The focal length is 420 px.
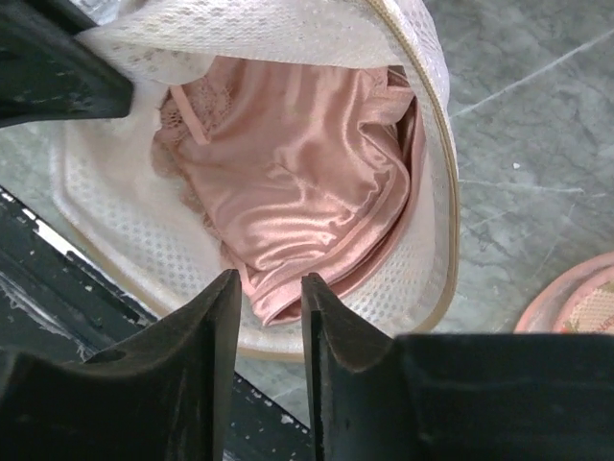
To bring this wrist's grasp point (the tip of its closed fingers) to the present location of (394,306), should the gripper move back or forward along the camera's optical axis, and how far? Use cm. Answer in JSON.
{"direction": "forward", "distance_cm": 5.4}

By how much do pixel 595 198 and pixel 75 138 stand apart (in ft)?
1.02

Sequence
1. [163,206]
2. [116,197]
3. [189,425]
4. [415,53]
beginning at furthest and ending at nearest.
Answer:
[163,206]
[116,197]
[415,53]
[189,425]

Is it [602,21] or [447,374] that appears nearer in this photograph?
[447,374]

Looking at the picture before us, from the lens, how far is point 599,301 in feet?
0.89

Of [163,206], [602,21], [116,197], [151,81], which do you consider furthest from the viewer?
[602,21]

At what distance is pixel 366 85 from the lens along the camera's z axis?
0.21m

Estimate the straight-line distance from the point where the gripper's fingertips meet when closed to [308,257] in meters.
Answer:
0.07

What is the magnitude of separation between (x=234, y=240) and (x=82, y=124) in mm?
98

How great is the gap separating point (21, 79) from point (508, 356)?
0.13 meters

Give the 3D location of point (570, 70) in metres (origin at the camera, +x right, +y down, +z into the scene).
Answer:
(0.169, -0.103, 0.273)

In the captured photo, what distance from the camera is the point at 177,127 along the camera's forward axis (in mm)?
214

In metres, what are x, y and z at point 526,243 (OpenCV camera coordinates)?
(0.152, 0.009, 0.296)

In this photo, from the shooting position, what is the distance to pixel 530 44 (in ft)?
0.89

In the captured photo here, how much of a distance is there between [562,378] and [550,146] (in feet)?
0.97

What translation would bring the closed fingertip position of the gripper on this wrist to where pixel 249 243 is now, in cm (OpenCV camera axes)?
(-1.7, -1.1, 6.8)

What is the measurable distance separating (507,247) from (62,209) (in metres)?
0.28

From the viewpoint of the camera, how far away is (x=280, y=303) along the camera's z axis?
0.21m

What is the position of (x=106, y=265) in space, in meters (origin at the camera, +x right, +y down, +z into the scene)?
(-0.082, 0.014, 0.164)

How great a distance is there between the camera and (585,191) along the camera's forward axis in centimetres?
28.7

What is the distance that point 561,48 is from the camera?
271 mm

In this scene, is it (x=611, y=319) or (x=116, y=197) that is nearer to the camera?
(x=116, y=197)

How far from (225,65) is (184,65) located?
85mm

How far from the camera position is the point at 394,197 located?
216 mm

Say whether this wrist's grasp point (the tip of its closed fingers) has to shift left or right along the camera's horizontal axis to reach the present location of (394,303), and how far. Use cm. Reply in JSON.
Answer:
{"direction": "right", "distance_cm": 5.5}

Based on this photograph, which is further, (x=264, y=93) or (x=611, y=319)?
(x=611, y=319)

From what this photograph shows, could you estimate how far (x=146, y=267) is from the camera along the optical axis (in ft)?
0.56
